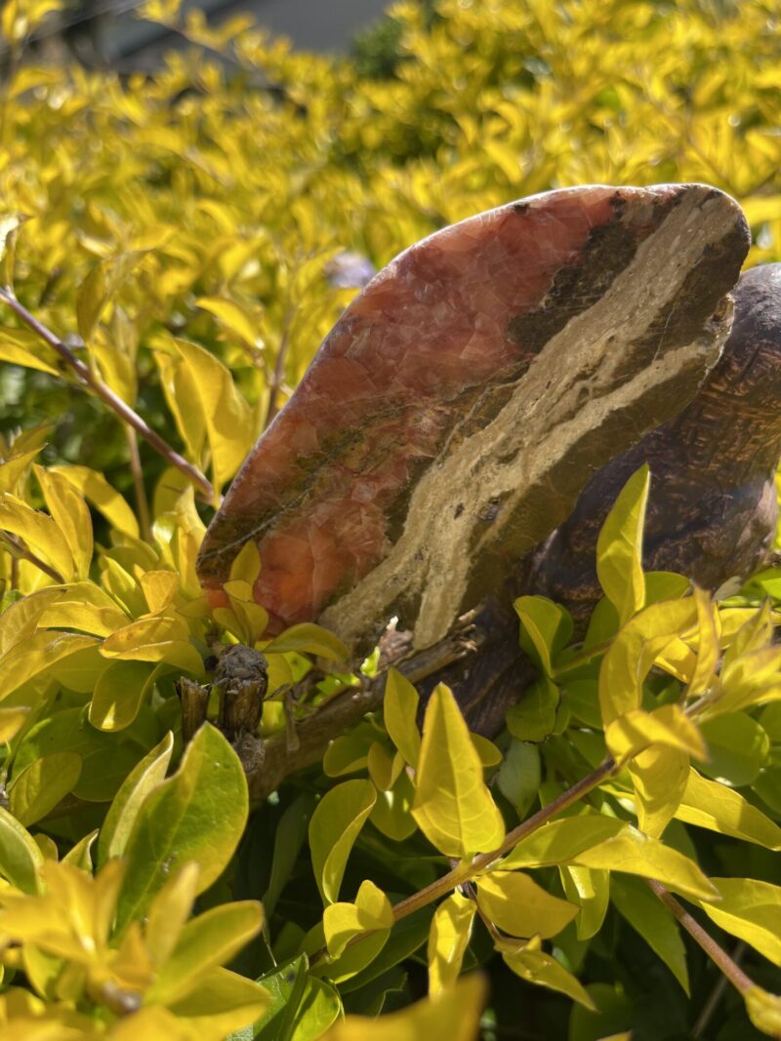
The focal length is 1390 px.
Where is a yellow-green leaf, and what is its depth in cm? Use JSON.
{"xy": [452, 783], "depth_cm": 26.6}
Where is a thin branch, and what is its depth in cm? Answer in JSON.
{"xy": [495, 855], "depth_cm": 27.8}
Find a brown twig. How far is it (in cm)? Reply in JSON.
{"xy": [351, 710], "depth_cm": 34.1}
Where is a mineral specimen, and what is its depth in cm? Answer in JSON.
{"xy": [478, 402], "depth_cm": 31.9}
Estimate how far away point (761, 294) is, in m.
0.340
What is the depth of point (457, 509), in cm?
33.4
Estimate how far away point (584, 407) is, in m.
0.323
